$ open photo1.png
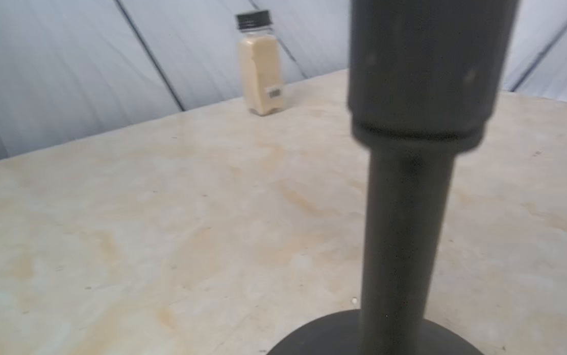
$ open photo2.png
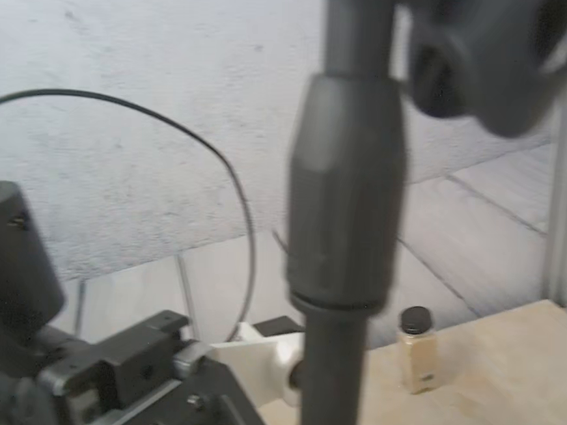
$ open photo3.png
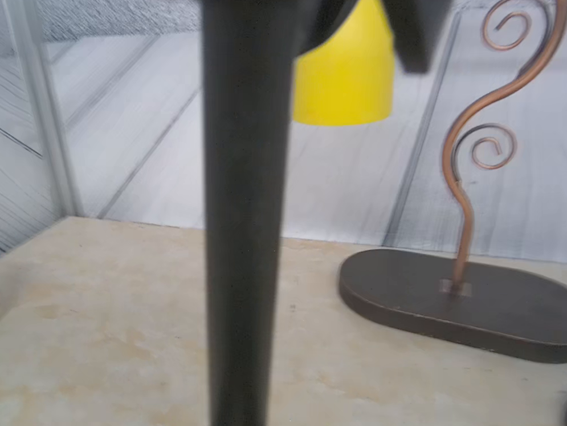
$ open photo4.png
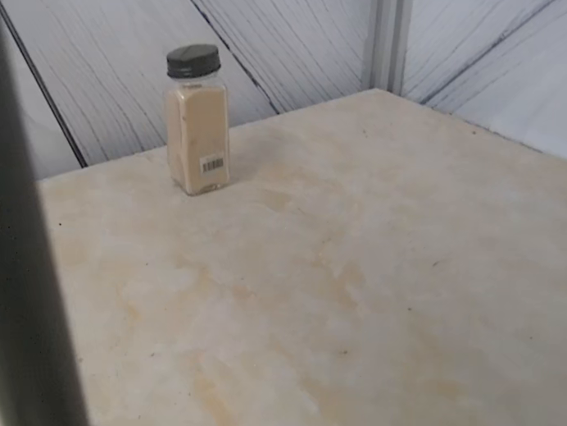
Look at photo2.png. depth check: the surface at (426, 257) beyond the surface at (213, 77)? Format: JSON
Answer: {"result": true}
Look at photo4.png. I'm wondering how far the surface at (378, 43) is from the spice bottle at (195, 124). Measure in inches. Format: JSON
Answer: {"result_in": 11.9}
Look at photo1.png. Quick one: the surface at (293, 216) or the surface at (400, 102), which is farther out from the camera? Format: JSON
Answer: {"result": "surface at (293, 216)"}
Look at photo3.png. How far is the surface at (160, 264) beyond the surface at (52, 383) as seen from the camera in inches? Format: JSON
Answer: {"result_in": 7.1}
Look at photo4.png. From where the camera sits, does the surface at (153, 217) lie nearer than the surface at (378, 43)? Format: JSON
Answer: {"result": true}
